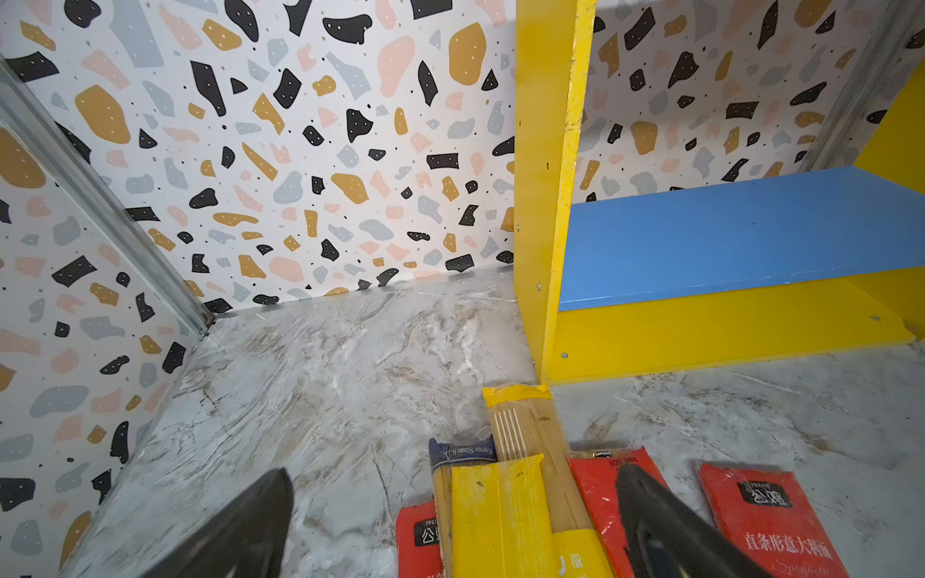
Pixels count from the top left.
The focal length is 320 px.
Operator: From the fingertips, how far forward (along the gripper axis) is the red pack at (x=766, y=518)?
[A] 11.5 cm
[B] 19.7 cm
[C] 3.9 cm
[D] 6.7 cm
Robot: [A]
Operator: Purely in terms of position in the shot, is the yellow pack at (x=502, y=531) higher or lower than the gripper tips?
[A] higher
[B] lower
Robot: [B]
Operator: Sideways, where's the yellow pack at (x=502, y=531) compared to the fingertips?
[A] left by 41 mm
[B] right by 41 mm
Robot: [B]
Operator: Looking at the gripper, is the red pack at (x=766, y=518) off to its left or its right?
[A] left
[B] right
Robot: [B]
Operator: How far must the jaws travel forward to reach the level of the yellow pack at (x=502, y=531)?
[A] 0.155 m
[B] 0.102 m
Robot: [B]
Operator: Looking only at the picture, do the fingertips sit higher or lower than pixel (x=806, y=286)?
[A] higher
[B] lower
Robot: [B]
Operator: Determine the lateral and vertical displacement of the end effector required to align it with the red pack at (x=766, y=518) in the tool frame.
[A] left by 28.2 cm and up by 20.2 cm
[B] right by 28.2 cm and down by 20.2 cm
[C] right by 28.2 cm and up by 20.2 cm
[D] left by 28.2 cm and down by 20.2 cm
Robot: [B]
